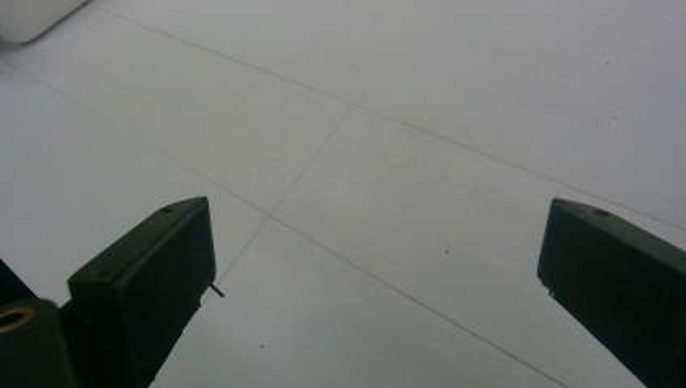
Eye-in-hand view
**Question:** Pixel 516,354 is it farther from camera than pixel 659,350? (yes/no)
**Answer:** yes

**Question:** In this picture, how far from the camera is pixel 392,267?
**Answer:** Roughly 18.0 cm.

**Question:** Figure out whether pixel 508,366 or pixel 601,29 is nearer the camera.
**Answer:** It's pixel 508,366.

